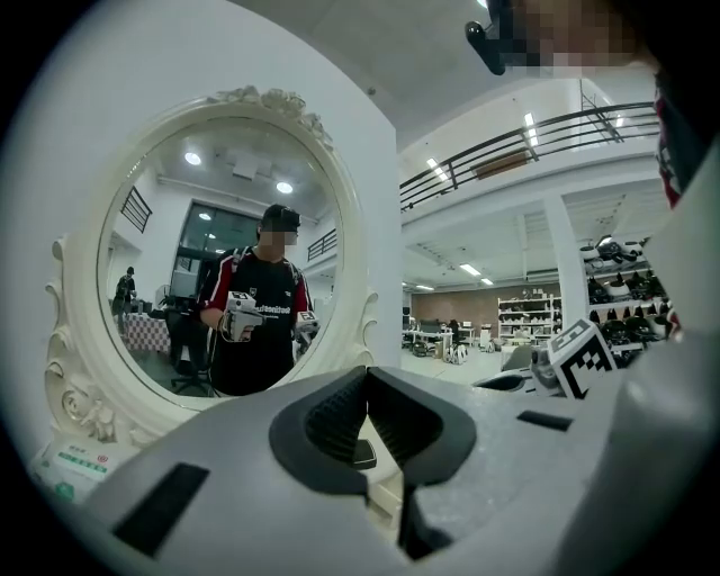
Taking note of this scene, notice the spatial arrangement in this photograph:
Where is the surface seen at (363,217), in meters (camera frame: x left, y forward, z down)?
(-0.003, 0.390, -0.164)

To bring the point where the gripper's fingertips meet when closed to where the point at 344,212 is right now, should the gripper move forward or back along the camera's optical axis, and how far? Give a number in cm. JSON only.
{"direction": "forward", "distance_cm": 25.7}

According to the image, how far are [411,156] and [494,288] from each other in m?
5.125

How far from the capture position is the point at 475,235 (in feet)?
9.104

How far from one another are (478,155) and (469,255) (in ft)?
7.565

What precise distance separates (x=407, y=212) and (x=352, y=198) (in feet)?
8.981

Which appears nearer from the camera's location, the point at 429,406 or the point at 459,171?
the point at 429,406

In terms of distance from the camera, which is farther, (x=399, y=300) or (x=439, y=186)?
(x=439, y=186)

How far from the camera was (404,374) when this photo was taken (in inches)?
3.74

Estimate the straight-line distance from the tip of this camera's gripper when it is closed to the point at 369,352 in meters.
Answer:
0.262

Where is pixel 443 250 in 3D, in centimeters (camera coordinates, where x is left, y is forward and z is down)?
(-186.7, 364.7, -82.0)

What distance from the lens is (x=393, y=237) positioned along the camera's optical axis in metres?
0.512

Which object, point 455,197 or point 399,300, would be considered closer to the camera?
point 399,300

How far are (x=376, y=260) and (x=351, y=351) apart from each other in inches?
9.33

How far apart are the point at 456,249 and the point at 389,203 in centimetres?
365.1

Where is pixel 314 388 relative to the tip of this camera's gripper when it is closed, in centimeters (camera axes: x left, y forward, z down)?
(3.2, -3.4, -0.2)

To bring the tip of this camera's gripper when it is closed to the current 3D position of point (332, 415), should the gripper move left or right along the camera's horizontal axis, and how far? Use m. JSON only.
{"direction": "left", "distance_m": 0.023}

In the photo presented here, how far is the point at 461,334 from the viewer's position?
211.24 inches

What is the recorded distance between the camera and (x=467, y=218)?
6.561 feet

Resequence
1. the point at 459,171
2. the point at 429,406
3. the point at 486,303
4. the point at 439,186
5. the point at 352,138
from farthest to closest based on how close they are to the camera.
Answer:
the point at 486,303 → the point at 439,186 → the point at 459,171 → the point at 352,138 → the point at 429,406

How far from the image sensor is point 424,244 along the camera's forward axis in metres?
3.471

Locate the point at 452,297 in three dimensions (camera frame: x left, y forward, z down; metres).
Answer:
(-3.218, 5.639, 0.417)

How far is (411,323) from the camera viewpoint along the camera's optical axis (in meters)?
5.713

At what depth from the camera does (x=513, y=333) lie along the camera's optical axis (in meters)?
4.441

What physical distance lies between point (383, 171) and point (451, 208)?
218.8cm

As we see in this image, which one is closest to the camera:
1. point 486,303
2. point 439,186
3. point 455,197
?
point 455,197

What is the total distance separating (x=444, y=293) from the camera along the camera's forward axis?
569.4 cm
